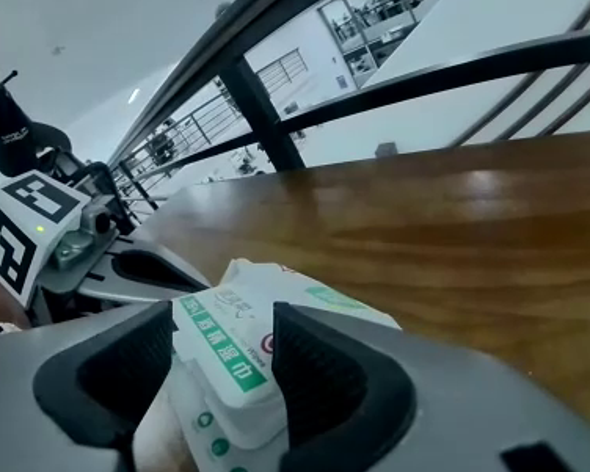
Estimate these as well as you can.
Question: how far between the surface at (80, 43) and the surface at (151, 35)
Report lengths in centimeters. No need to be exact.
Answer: Roughly 134cm in a straight line.

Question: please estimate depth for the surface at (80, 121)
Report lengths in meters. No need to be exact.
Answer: The camera is 2.73m from the surface at (80, 121).

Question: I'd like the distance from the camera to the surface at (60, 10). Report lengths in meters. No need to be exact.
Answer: Approximately 1.17m.

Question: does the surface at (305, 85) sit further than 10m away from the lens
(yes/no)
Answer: No

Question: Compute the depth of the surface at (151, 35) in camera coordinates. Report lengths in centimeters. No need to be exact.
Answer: The depth is 269cm.

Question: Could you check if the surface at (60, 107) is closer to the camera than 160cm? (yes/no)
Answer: No

